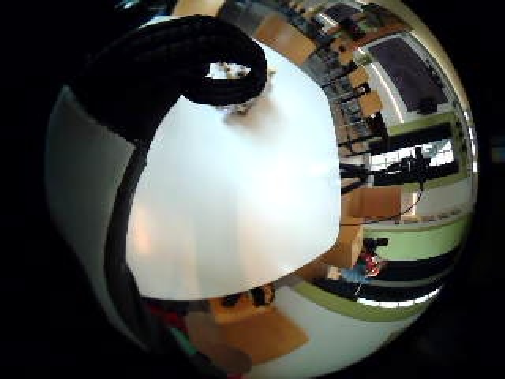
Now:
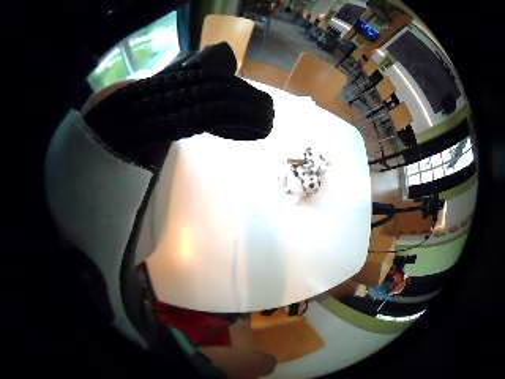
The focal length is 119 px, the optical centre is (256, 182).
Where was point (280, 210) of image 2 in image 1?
[205, 127]
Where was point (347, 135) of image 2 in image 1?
[308, 85]
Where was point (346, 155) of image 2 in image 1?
[305, 99]
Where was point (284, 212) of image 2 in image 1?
[212, 131]
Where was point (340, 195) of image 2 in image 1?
[297, 132]
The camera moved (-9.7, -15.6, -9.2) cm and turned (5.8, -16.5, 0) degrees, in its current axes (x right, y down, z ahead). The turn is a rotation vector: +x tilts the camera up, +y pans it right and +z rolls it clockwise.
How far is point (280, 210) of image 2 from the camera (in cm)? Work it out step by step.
In image 1: (205, 127)
Lens distortion: too large to triangulate
Depth ~ 31.5 cm
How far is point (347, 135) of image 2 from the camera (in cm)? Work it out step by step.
In image 1: (308, 85)
Lens distortion: too large to triangulate
Depth ~ 44.3 cm
